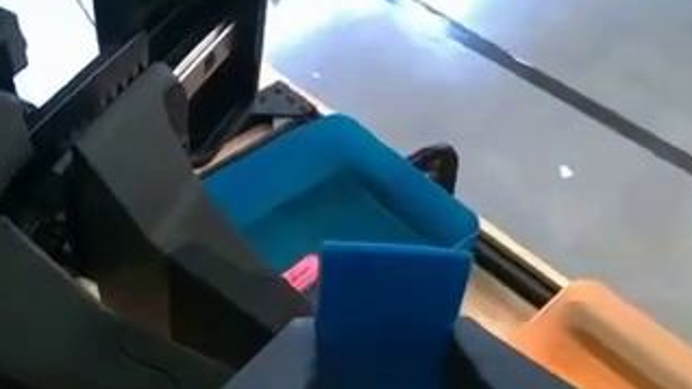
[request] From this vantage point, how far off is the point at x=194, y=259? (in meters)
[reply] roughly 0.130m
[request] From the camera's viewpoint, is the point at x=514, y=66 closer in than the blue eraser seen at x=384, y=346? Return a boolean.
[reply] false
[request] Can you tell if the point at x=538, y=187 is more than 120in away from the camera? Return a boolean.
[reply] false
